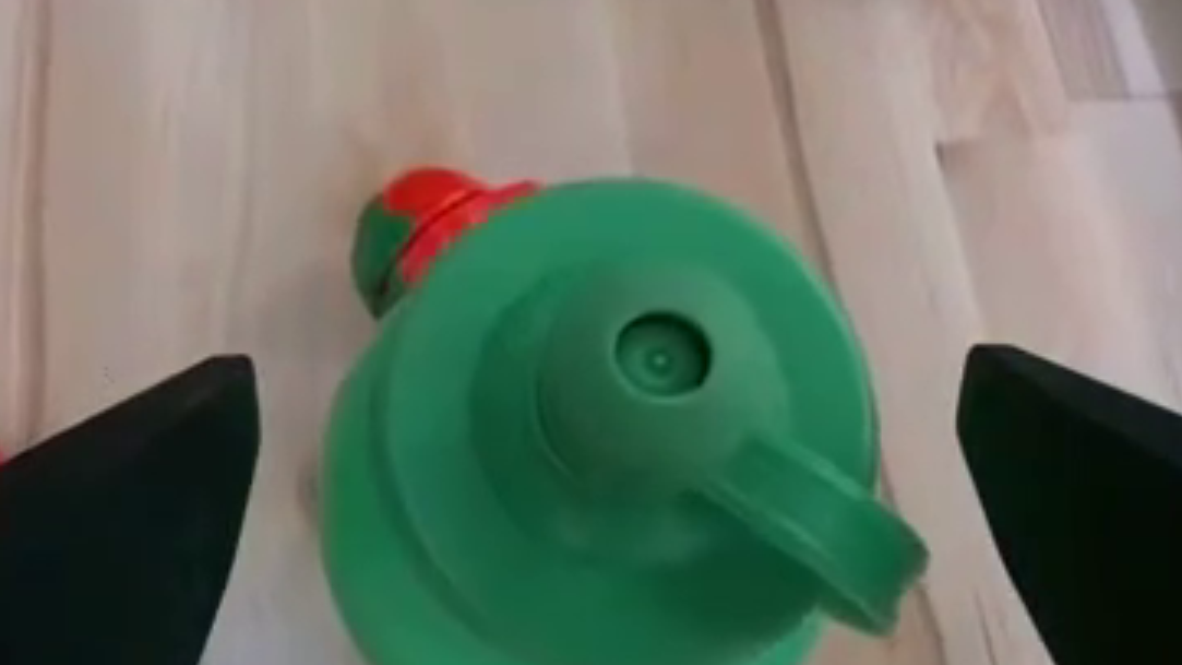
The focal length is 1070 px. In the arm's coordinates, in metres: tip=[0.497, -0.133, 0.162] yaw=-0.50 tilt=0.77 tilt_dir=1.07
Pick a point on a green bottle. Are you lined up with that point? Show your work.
Green bottle: at (610, 525)
Spot straight below the gripper: (639, 410)
Offset right in the image: about -0.004 m
Offset up in the image: about -0.014 m
Image right, in the arm's axes = (cos(yaw), sin(yaw)) = (cos(-0.50), sin(-0.50)) = (0.878, -0.479)
Image up, in the arm's axes = (-sin(yaw), cos(yaw)) = (0.479, 0.878)
Move = offset right * image right + offset up * image up = -0.004 * (0.878, -0.479) + (-0.014) * (0.479, 0.878) = (-0.010, -0.010) m
Target = tip + move = (0.497, -0.133) + (-0.010, -0.010) = (0.487, -0.143) m
Distance to move = sqrt((-0.010)^2 + (-0.010)^2) = 0.014 m
Lined up (within 0.02 m)? 0.014 < 0.02, so yes
